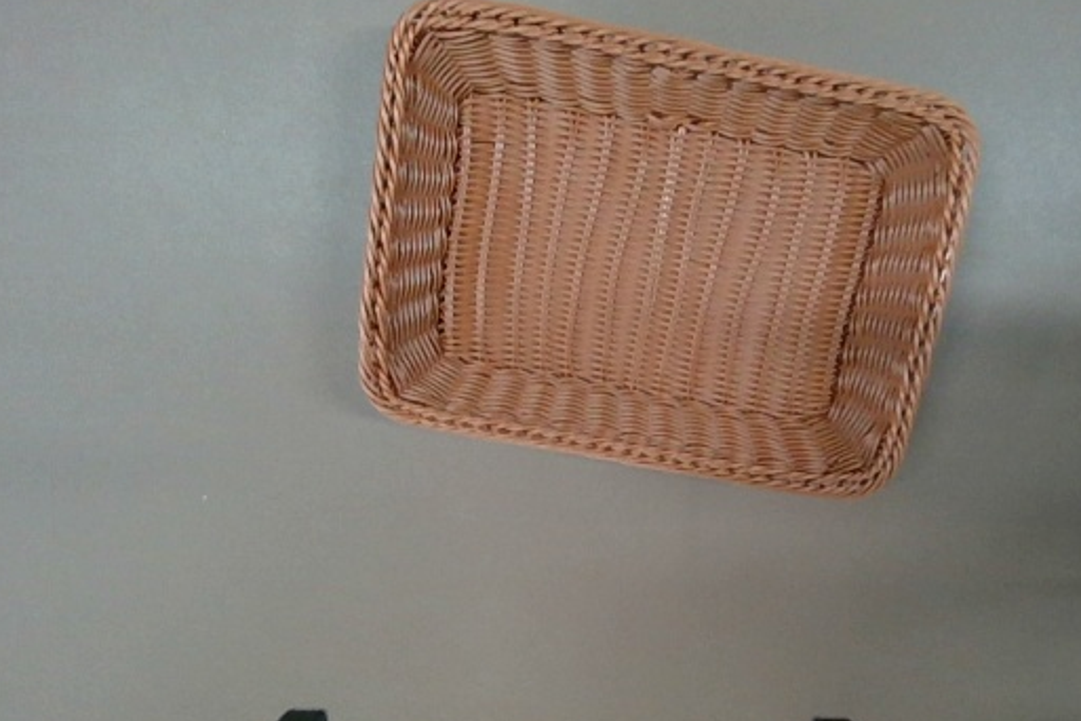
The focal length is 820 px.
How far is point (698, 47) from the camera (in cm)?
45.7
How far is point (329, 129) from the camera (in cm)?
52.0
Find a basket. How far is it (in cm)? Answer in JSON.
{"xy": [664, 254], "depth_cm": 54.3}
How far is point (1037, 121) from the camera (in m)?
0.52
